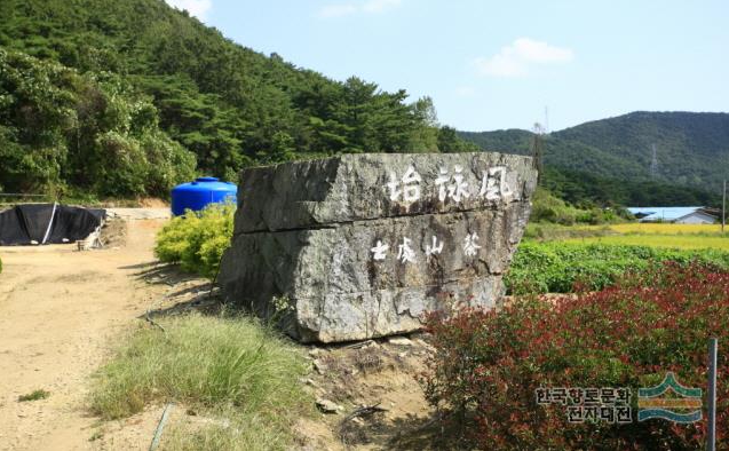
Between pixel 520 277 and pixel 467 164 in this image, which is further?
pixel 520 277

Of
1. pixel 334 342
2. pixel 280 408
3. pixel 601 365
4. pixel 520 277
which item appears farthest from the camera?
pixel 520 277

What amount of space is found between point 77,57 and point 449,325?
25111 millimetres

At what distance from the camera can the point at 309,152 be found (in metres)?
32.1

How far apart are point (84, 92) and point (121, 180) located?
3498mm

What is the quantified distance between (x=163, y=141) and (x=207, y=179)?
8430mm

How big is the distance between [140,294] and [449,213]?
4742 mm

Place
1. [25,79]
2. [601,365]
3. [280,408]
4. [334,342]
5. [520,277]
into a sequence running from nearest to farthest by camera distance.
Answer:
[601,365] < [280,408] < [334,342] < [520,277] < [25,79]

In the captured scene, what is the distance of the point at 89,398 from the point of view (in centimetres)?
421

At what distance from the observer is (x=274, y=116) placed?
33494 mm

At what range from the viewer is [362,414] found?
491 cm

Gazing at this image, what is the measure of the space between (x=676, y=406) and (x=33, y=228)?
16.5m

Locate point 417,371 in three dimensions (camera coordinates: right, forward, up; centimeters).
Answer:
(52, 569, -143)

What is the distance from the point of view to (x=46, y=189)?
2049 centimetres

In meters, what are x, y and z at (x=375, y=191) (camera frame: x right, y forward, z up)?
(0.12, 5.93, 0.35)

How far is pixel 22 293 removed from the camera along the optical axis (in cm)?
879

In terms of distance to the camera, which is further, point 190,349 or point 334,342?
point 334,342

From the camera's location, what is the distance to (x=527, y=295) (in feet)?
15.4

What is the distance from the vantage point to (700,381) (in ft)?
9.91

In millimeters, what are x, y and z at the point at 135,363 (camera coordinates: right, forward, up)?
(-1786, 4518, -1076)

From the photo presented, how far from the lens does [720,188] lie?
64915mm

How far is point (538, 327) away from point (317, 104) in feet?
112

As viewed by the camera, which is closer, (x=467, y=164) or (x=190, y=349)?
(x=190, y=349)
